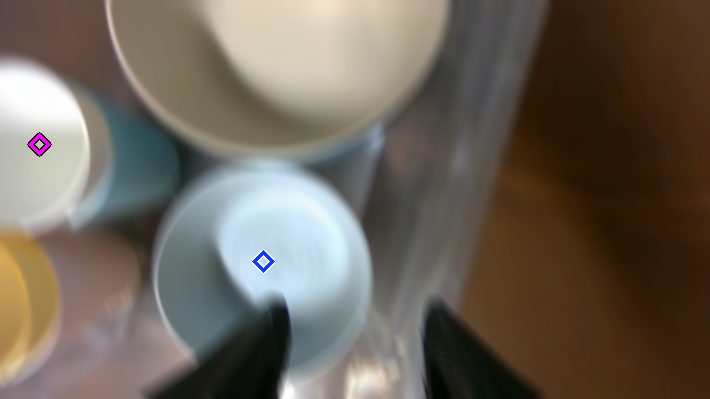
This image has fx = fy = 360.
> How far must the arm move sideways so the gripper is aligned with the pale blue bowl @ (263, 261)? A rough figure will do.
6 cm left
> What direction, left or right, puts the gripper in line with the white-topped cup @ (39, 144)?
left
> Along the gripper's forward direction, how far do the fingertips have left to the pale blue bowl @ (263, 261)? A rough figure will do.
about 14 cm
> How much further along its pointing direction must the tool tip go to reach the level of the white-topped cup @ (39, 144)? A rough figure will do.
about 9 cm
